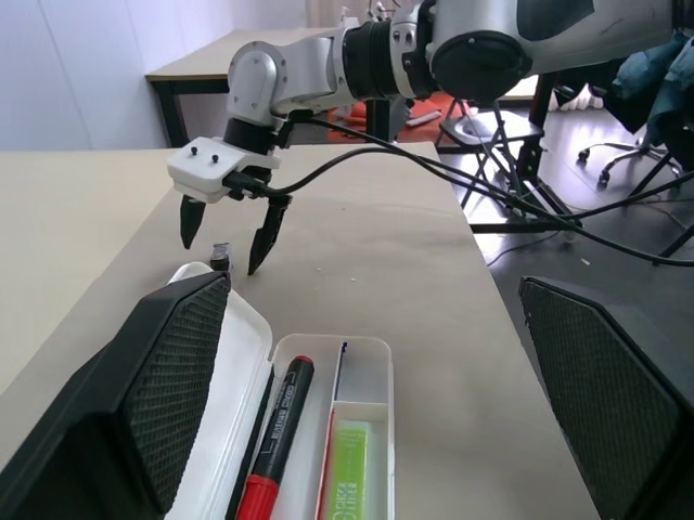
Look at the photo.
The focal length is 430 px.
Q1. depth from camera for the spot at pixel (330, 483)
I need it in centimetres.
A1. Around 23.6 centimetres.

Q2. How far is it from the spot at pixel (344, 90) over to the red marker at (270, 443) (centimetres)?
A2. Around 25.7 centimetres.

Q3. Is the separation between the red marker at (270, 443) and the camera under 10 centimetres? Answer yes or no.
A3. No.

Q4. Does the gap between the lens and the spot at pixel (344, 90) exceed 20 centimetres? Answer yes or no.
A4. Yes.

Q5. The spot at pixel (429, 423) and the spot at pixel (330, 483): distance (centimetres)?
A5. Around 7.4 centimetres.

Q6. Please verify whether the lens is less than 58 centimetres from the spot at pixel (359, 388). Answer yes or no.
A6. Yes.

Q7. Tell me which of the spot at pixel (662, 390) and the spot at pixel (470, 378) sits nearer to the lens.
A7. The spot at pixel (662, 390).

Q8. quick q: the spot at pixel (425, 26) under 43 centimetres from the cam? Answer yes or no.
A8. Yes.

